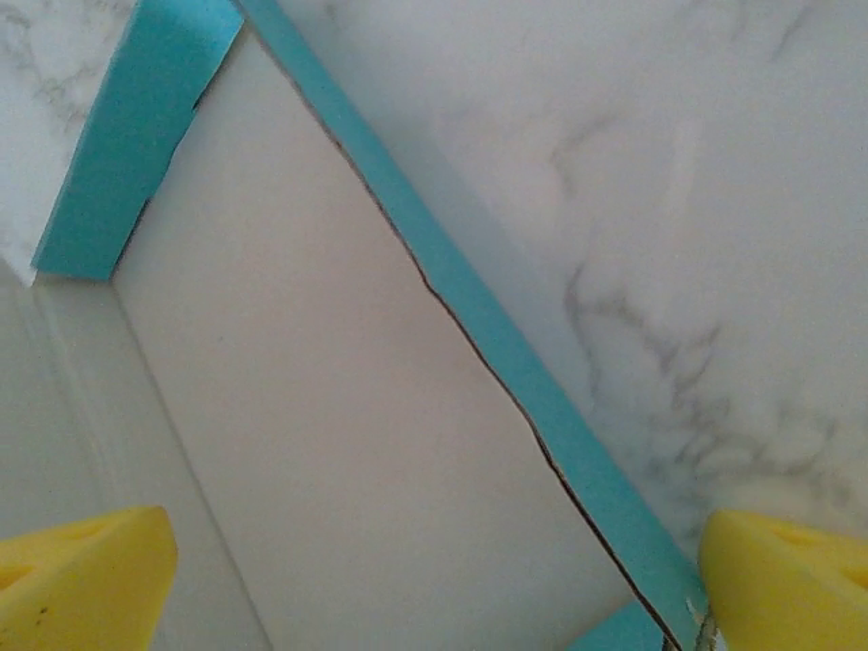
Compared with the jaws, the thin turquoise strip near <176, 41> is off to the left.
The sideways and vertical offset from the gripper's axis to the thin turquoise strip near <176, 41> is 80 mm left and 84 mm up.
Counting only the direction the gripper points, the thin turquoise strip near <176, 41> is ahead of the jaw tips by 112 mm.
